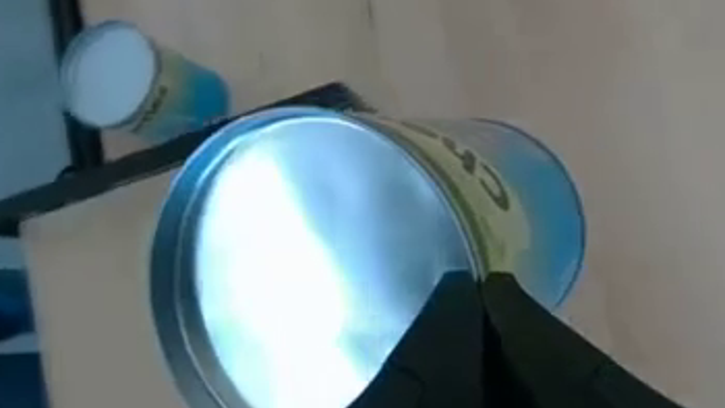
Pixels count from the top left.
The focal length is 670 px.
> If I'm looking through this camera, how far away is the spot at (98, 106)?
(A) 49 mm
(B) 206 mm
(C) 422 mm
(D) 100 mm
C
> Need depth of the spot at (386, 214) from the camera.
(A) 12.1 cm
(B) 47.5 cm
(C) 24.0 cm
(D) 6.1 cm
A
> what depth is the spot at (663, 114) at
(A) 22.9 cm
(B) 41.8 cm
B
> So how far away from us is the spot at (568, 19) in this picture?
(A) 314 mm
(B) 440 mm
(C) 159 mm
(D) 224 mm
B
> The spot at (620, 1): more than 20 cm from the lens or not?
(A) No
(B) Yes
B
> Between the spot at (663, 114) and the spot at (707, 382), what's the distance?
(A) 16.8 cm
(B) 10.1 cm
A
